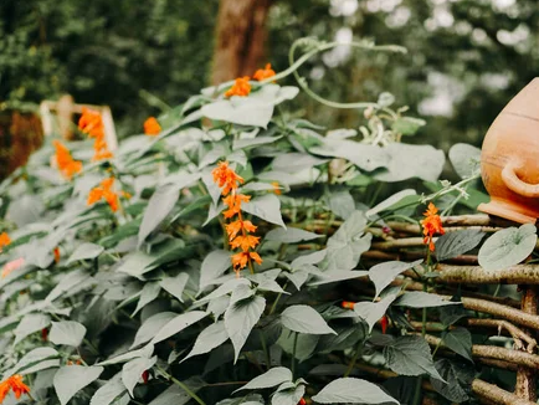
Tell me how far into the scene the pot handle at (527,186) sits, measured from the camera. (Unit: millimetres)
1227 millimetres

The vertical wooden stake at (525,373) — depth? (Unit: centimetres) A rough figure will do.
124 centimetres

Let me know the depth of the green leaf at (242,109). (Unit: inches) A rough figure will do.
60 inches

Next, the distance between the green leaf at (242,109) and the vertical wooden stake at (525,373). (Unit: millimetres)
594 millimetres

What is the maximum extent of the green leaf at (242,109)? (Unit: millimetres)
109 millimetres

